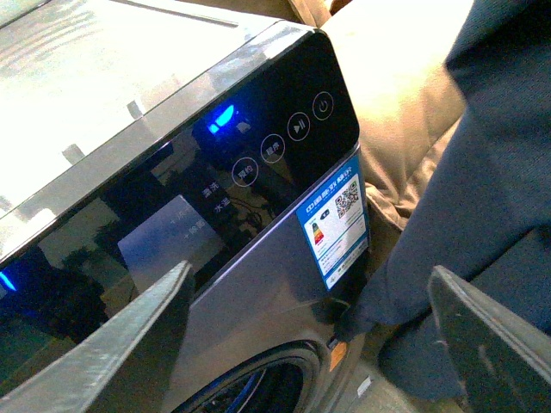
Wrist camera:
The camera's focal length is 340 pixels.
What's the camera depth reading for the black control panel @ (258,147)?
Somewhere near 206 mm.
I'd like to know which is nearer the camera: the surface at (369,265) or the blue-and-white label @ (336,218).
The nearer one is the blue-and-white label @ (336,218).
How far does the surface at (485,311) lie from the point of view of this shot?
78 mm.
Is the surface at (410,62) more than 200 mm from where the picture was taken? Write 1 for yes and 0 for no.
1
Tell me the distance between the black control panel @ (258,147) and the blue-and-white label @ (336,218).
It's about 113 mm.
